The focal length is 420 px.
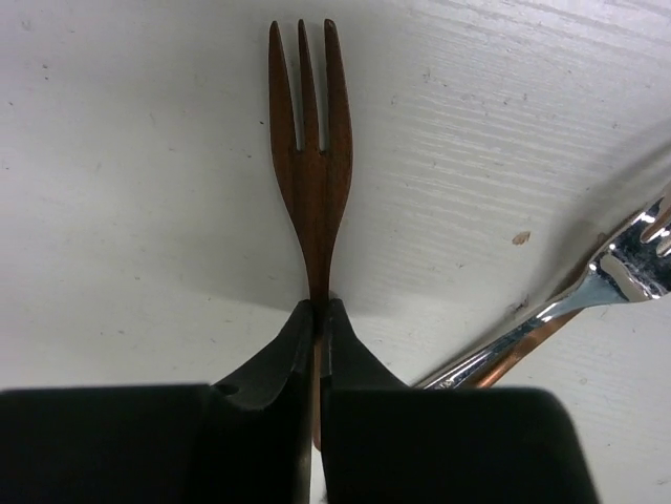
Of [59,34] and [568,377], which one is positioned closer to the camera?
[59,34]

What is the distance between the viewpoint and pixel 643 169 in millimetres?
118

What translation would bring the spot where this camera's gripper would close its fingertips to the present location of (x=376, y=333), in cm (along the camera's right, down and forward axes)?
(2.0, 1.0, 0.6)

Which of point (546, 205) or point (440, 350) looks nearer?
point (546, 205)

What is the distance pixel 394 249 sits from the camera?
5.43 inches

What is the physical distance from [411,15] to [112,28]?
8.1 cm

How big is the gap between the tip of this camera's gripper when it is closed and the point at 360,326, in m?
0.016

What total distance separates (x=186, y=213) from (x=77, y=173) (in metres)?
0.037

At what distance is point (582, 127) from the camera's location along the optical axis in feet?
0.375

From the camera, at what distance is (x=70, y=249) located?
0.149 m

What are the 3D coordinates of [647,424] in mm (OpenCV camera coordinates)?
(125, 68, 165)

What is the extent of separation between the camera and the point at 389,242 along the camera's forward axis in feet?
0.448

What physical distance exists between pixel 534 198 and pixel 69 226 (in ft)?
0.510

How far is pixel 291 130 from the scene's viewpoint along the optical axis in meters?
0.121

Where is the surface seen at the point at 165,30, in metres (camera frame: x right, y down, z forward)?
(-0.047, -0.061, 0.112)

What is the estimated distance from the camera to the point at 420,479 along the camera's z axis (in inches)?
1.15

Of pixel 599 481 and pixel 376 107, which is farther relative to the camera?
pixel 599 481

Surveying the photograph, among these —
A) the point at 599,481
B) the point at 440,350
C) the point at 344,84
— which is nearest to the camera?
the point at 344,84

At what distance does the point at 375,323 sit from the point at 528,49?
3.86 inches

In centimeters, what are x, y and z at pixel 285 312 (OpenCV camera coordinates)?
(-1.9, 2.1, 15.4)

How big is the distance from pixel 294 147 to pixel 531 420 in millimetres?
105

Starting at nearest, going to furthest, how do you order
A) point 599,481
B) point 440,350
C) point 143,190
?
point 143,190
point 440,350
point 599,481

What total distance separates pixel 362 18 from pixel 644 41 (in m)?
0.071

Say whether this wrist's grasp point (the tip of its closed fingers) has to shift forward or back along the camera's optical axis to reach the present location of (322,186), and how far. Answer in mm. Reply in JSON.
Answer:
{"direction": "back", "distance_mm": 22}

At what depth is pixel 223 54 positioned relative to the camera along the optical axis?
11.3cm

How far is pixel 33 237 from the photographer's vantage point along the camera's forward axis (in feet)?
0.485

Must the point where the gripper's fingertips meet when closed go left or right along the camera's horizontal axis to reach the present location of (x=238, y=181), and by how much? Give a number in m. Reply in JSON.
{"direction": "left", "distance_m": 0.026}
